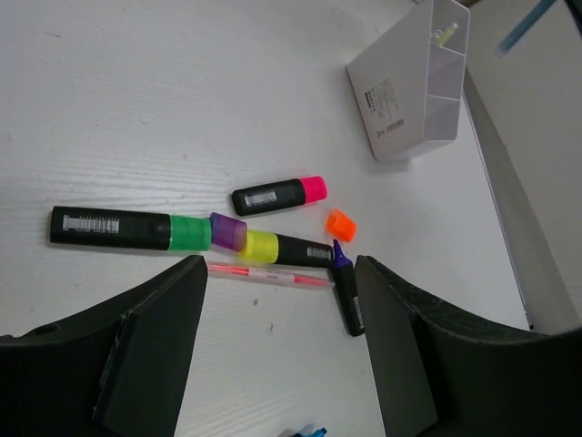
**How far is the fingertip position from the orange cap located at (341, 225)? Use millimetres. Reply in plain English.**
roughly 235 millimeters

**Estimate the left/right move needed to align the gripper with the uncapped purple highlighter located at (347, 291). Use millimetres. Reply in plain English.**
Estimate: 60 millimeters right.

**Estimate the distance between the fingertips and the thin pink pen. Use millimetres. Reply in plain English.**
171 millimeters from the fingertips.

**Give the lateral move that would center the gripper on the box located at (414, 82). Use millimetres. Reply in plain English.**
My estimate is 144 millimeters right.

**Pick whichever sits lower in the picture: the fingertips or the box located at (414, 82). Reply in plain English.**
The fingertips are lower in the picture.

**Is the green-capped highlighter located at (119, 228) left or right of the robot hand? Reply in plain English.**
I'd say left.

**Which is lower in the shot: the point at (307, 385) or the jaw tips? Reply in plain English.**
The point at (307, 385) is lower in the shot.

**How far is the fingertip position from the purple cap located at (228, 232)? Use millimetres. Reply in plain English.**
146 millimeters away.

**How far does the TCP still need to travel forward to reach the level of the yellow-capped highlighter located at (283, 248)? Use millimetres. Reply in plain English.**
Looks like 100 millimeters.

